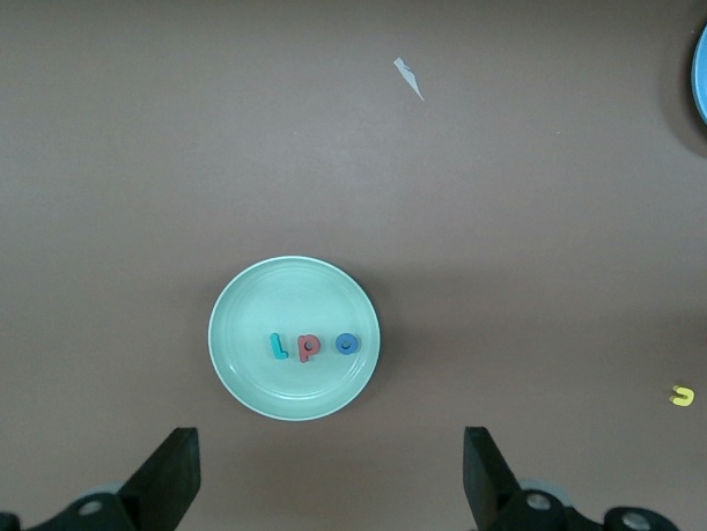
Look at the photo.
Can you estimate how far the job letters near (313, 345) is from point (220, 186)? 21.4cm
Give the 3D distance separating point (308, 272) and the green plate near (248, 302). 8.0cm
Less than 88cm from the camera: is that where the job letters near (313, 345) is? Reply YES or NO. YES
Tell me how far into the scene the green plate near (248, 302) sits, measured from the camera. 53.0cm
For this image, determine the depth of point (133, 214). 52.3cm
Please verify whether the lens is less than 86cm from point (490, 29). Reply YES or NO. YES
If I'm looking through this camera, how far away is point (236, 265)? 53.2cm
